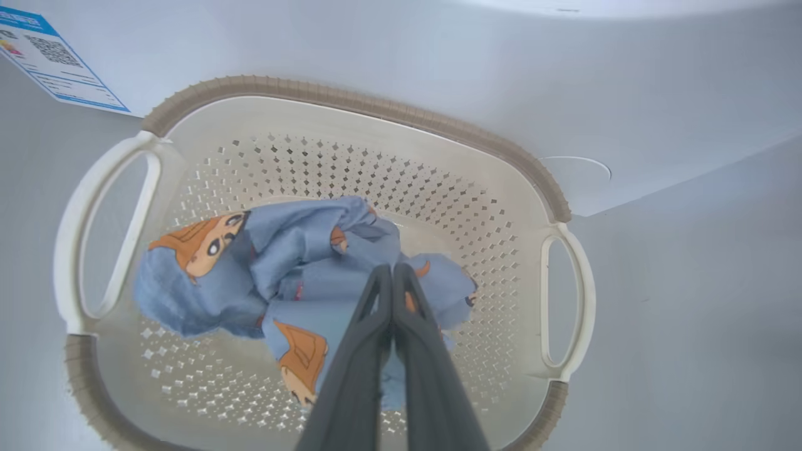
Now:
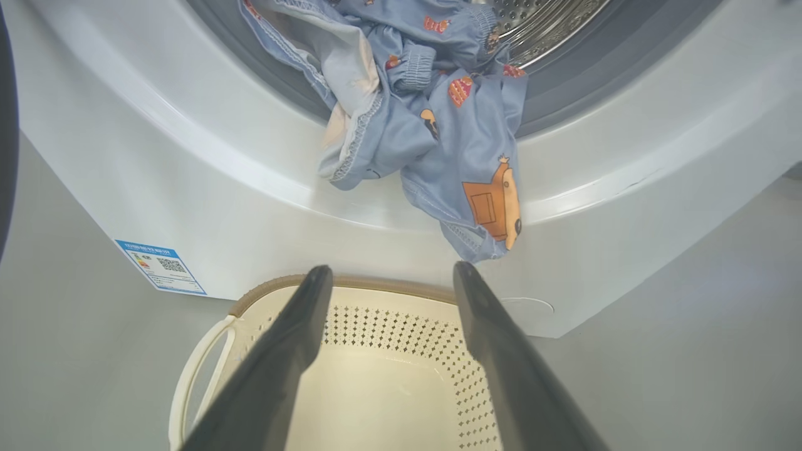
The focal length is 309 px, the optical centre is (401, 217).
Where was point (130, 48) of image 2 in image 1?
out of view
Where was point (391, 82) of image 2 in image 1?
out of view
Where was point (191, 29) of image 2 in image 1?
out of view
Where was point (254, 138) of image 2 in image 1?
out of view
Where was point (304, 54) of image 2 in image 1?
out of view
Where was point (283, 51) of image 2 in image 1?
out of view
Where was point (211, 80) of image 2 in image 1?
out of view
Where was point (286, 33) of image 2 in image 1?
out of view
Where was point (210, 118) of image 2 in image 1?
out of view
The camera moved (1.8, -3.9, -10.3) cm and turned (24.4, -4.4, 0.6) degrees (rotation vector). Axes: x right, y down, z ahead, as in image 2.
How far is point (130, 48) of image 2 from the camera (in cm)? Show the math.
Match in image 1: out of view, so can't triangulate
Depth by eye ≈ 21.2 cm
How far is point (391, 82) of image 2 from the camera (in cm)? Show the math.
Match in image 1: out of view, so can't triangulate
Depth by eye ≈ 21.7 cm
